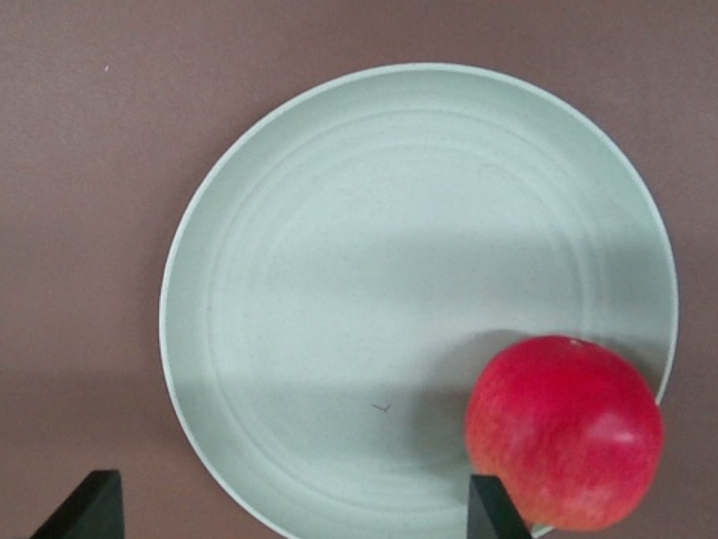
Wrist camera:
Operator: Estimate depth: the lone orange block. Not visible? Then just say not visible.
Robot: not visible
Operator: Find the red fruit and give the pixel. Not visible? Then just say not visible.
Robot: x=565, y=431
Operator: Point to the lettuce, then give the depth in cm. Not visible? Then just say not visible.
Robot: not visible
